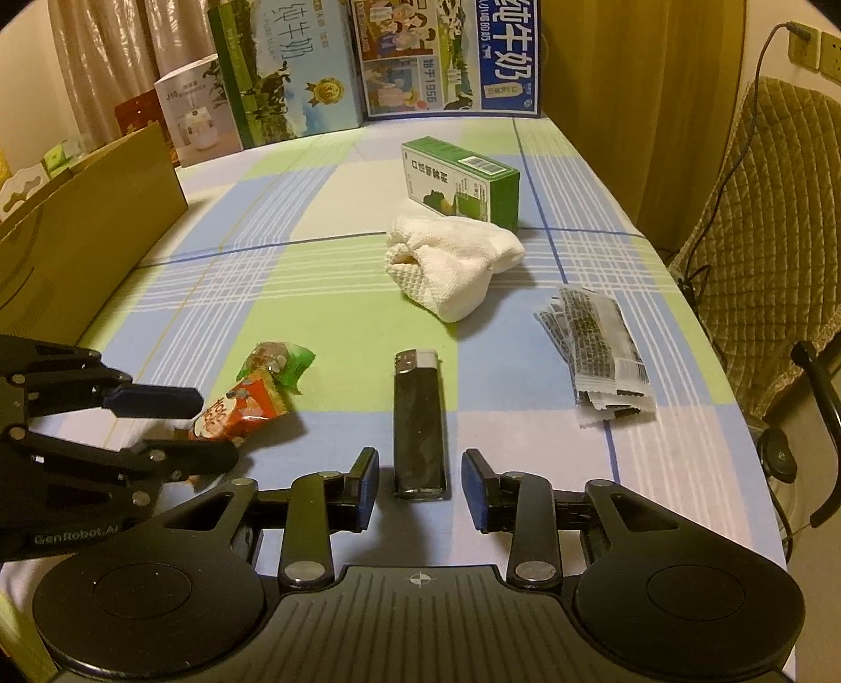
### If the photo were rotated 180 degrees, would the black lighter be to the left or right of the red snack packet near [252, 402]?
Left

### In standard image coordinates, is the x value of the cardboard box near [112, 217] greater than half the image width?
No

### If a robot told to pick up whichever of the black lighter or the red snack packet near [252, 402] is on the left grabbed the wrong one, which did it grab?
The black lighter

### If the centre marker had to be moved to sit on the cardboard box near [112, 217], should the marker go left or right?
Left

